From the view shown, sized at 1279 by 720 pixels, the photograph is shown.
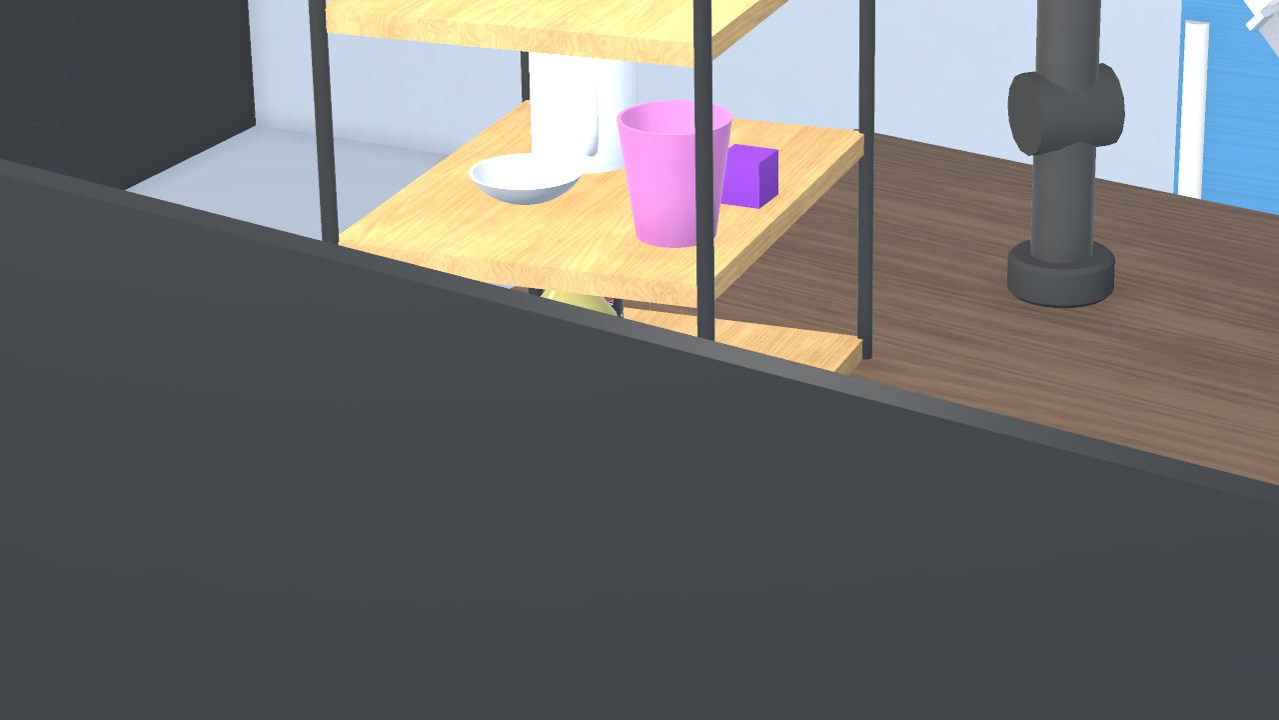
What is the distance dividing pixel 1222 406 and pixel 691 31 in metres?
0.588

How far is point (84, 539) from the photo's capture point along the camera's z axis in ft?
6.621

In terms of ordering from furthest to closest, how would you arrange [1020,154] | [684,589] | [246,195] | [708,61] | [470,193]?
1. [246,195]
2. [1020,154]
3. [470,193]
4. [708,61]
5. [684,589]

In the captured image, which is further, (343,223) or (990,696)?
(343,223)

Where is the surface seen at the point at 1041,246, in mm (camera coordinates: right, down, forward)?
(341, -96, 2786)

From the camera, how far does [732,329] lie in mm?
2702

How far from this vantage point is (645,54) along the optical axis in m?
2.251

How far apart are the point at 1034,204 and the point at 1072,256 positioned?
5.4cm

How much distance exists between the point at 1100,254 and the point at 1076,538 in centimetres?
126.7

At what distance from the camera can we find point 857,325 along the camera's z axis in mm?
2675

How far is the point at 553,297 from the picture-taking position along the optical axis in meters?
2.436

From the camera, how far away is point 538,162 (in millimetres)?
2513

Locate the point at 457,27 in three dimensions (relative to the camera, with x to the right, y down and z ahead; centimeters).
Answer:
(-12.8, -23.2, 229.8)

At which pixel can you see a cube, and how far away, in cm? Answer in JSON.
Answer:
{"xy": [750, 176], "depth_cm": 244.1}

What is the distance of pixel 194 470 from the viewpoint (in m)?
1.935

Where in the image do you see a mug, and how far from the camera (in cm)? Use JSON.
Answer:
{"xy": [581, 107], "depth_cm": 251.1}

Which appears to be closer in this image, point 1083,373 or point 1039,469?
point 1039,469

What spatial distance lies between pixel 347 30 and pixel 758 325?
528mm

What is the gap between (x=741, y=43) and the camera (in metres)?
5.583
